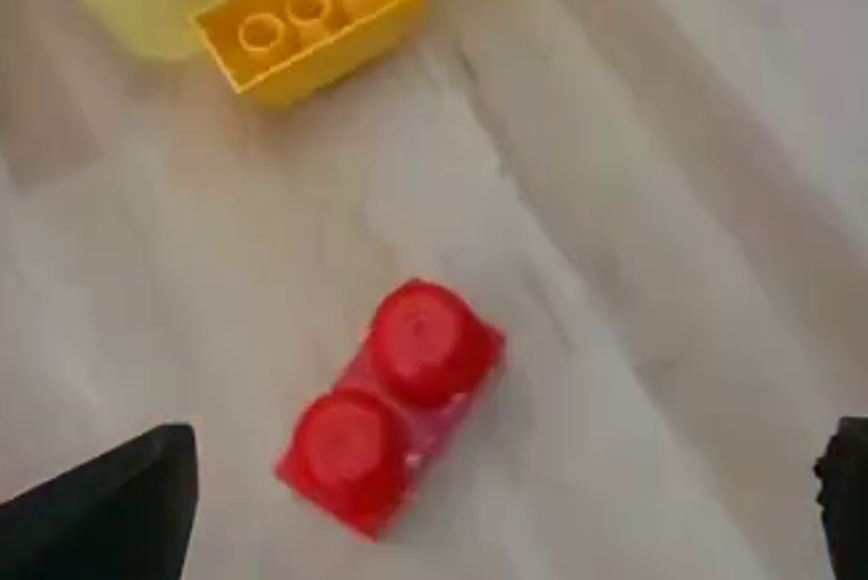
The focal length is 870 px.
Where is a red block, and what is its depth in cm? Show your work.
Pixel: (375, 428)
Edge pixels: (320, 506), (464, 303)
Size in pixels = √((464 − 320)² + (506 − 303)²) = 249 px
True size ≈ 5.9 cm
Distance from the camera = focal length × true size ÷ size in pixels = 870 × 5.9 ÷ 249 = 20.6 cm
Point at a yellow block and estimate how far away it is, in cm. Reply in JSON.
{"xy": [332, 6], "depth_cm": 25.6}
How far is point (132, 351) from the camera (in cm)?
24.7
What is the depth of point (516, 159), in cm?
26.1
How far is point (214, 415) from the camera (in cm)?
24.1
